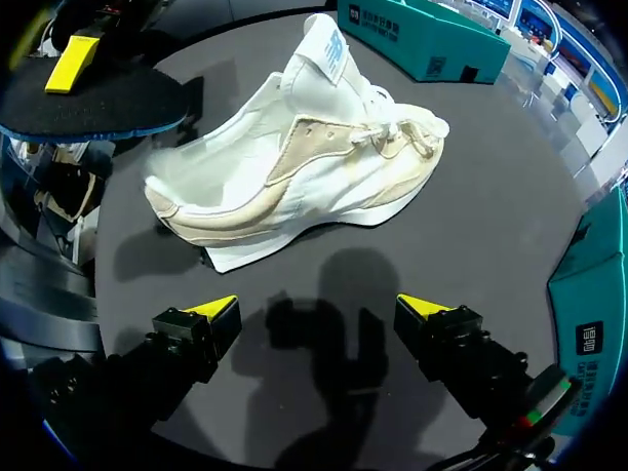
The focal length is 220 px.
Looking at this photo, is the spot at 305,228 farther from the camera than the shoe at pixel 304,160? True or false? True.
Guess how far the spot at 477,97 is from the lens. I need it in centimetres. 28.1 cm.
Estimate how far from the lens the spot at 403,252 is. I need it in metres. 0.196 m.
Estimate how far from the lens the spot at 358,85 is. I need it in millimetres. 114 mm.
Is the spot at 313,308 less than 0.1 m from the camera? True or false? False.
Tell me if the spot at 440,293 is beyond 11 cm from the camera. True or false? True.
